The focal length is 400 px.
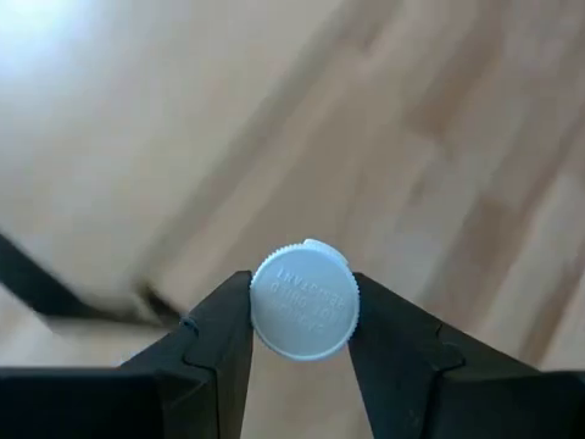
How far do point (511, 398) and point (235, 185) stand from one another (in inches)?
10.95

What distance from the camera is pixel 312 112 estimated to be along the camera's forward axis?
13.19 inches

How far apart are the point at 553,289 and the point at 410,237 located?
10.5 cm

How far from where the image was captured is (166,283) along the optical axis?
284mm

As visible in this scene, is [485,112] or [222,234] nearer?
[222,234]

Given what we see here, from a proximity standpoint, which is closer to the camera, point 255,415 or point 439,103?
point 255,415

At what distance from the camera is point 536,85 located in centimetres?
34.6

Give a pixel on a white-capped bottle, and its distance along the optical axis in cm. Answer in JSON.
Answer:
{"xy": [302, 303], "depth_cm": 9.2}

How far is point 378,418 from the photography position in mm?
83

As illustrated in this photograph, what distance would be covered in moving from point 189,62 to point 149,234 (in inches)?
6.42

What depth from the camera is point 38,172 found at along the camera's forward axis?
12.28 inches

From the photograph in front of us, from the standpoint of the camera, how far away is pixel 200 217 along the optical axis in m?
0.302

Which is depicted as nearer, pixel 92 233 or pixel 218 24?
pixel 92 233

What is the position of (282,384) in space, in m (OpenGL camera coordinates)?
(-0.007, -0.111, -0.264)

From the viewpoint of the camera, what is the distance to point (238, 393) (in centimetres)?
7.5

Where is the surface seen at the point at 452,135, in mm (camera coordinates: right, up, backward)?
(130, 68, -329)

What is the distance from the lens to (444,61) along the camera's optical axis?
1.162 ft

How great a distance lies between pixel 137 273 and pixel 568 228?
1.059 ft
